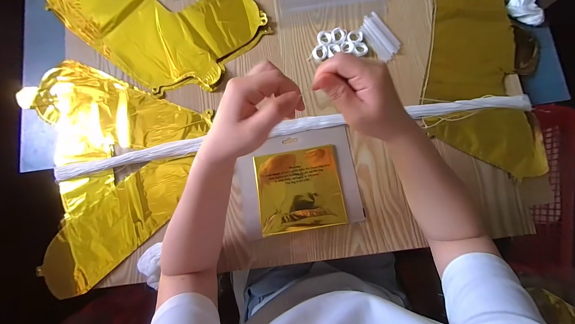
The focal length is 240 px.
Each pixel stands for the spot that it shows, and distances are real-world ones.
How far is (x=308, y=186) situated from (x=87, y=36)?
1.657 feet

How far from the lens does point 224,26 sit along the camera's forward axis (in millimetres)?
448

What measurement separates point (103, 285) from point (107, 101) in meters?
0.32

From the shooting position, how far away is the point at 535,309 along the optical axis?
9.95 inches

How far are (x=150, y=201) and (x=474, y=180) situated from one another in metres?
0.55

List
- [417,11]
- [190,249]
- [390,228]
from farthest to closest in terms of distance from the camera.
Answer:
1. [417,11]
2. [390,228]
3. [190,249]

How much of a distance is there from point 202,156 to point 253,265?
23.2 cm

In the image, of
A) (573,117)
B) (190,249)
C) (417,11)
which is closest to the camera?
(190,249)

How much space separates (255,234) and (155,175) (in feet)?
0.64

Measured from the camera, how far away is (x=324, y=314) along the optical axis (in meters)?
0.30

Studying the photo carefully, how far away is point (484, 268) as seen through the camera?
273 millimetres

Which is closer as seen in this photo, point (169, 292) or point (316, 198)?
point (169, 292)

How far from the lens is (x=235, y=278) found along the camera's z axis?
0.69 m

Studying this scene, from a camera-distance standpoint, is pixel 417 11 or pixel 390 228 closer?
pixel 390 228

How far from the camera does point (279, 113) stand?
209 mm

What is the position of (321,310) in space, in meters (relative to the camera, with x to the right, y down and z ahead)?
(0.043, 0.188, 0.307)

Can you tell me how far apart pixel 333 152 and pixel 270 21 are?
10.69 inches

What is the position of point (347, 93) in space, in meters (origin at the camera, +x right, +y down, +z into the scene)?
(0.056, -0.063, 0.224)

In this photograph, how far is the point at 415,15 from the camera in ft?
1.47

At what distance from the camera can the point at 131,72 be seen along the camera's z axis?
45.0 centimetres

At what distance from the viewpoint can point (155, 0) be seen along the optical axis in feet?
1.54

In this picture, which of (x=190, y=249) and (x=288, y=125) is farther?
(x=288, y=125)

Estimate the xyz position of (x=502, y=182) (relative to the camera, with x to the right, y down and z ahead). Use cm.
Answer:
(35.9, 3.4, 40.5)
